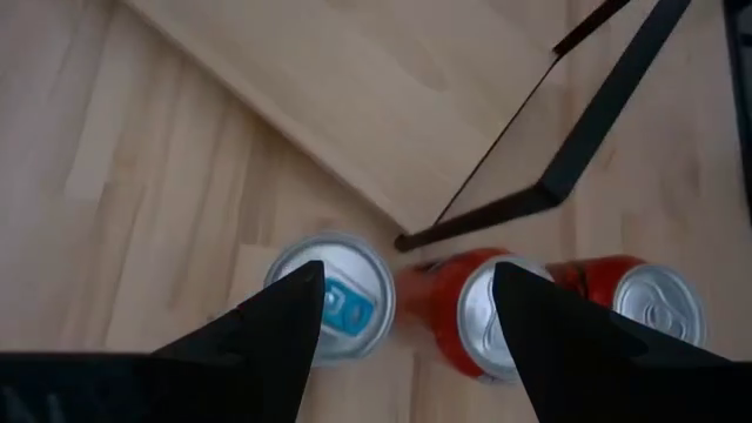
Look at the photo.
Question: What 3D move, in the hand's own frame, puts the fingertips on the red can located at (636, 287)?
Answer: 10.8 cm to the right / 3.5 cm down / 5.6 cm forward

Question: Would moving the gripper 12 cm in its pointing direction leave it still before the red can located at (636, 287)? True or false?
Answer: false

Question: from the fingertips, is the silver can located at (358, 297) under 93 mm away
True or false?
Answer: true

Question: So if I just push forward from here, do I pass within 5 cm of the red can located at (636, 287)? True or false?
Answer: false

